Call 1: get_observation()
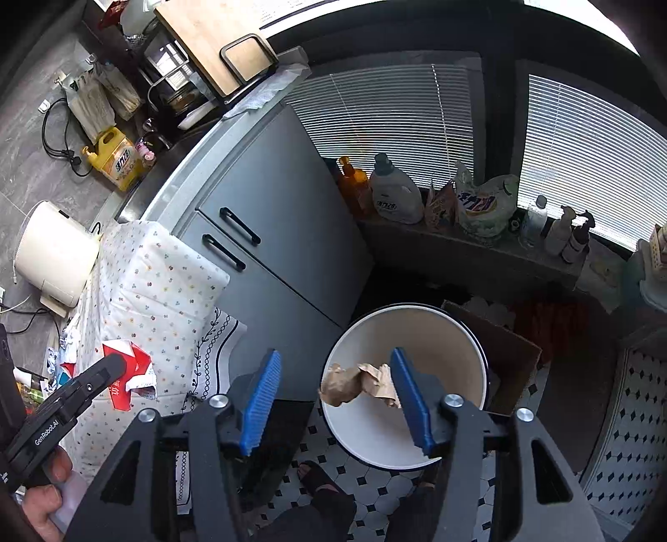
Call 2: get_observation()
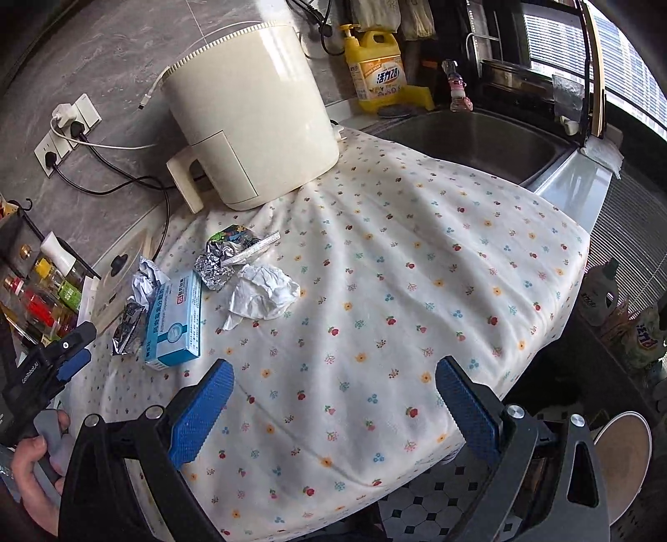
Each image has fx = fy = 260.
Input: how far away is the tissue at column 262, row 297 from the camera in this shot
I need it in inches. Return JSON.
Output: {"estimate_in": 9.0}
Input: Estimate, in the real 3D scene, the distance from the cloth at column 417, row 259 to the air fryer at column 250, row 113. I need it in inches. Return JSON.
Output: {"estimate_in": 10.2}
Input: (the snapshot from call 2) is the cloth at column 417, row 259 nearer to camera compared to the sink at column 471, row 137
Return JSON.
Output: {"estimate": true}
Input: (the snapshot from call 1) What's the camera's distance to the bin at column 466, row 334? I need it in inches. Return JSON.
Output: {"estimate_in": 12.1}
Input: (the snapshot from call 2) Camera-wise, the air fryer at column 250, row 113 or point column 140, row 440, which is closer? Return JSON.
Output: {"estimate": "point column 140, row 440"}
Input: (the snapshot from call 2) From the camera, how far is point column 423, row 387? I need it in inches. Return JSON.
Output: {"estimate_in": 6.2}
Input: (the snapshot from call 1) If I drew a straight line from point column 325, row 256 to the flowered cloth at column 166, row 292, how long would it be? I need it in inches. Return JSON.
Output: {"estimate_in": 19.7}
